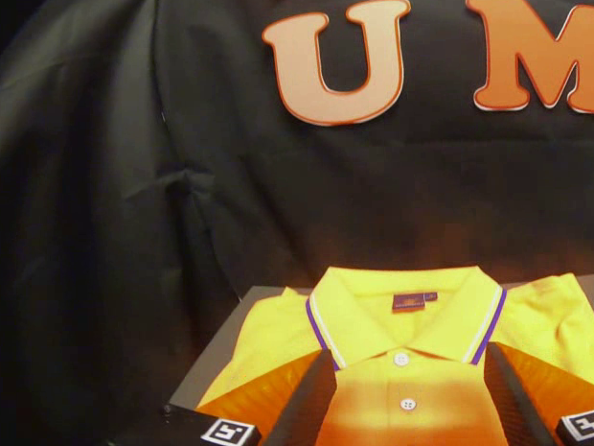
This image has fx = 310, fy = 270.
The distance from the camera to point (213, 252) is 99 centimetres.
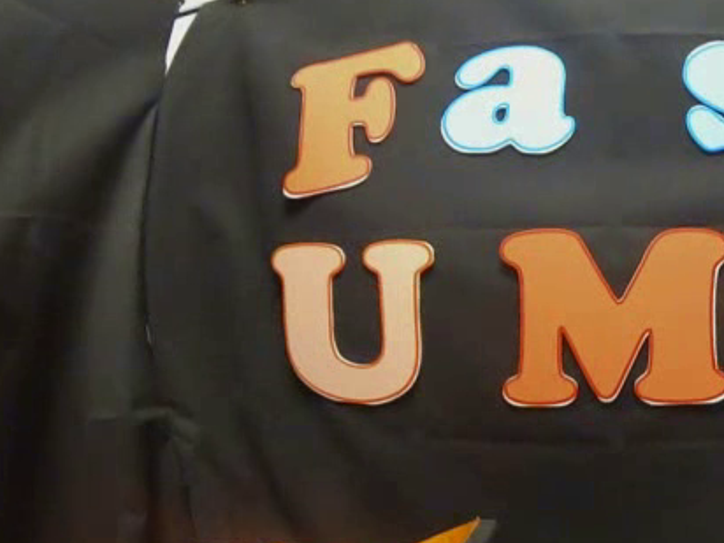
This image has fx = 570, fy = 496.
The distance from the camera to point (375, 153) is 108 centimetres.
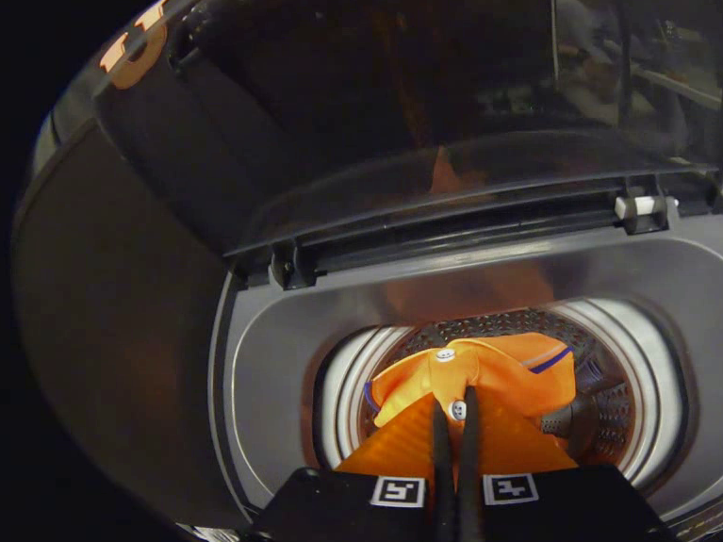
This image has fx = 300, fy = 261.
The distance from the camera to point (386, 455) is 9 centimetres.
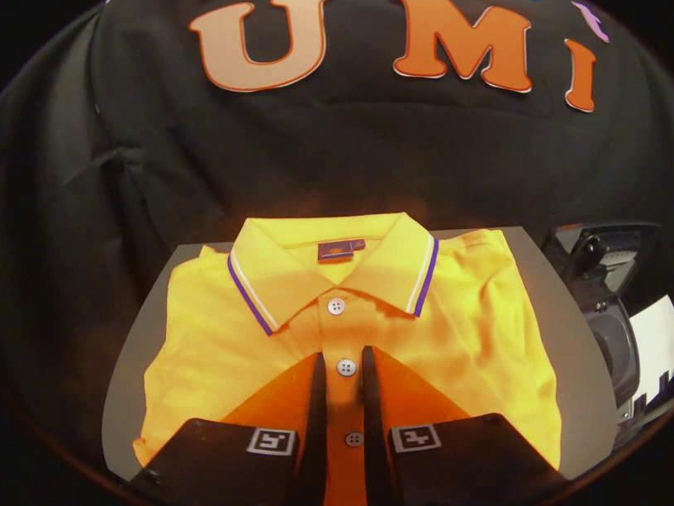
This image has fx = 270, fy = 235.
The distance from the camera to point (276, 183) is 68 centimetres.
